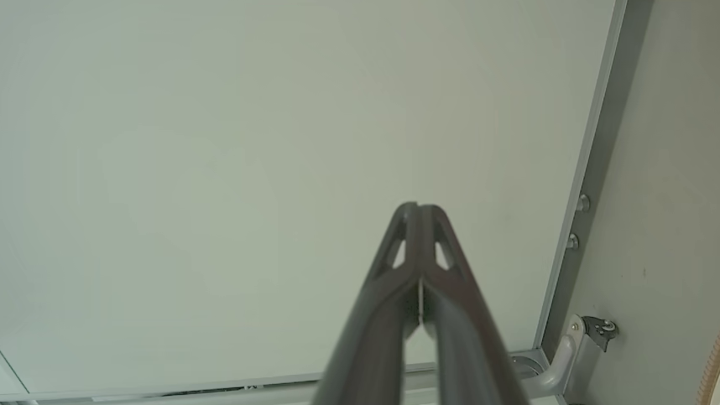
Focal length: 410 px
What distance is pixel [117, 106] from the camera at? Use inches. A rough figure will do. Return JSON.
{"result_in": 28}
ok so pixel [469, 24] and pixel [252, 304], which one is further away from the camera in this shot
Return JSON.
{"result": "pixel [252, 304]"}
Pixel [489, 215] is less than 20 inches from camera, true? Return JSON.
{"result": false}
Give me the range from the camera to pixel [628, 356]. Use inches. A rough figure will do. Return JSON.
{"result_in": 29}
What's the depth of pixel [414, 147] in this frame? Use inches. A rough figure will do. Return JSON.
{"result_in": 30}
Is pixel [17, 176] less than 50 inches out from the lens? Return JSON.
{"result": true}
